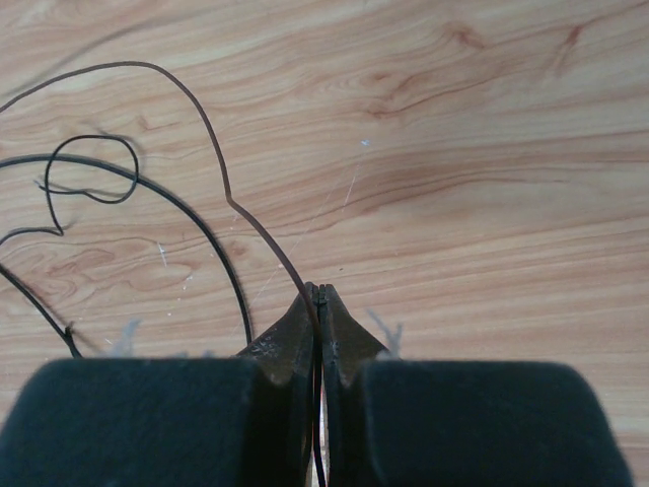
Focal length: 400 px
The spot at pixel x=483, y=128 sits 16 cm from the camera.
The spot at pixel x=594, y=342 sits 16 cm from the camera.
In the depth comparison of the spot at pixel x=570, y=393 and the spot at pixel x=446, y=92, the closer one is the spot at pixel x=570, y=393.
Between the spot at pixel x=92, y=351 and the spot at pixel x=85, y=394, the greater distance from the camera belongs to the spot at pixel x=92, y=351.
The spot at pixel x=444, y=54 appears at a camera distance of 16 cm.
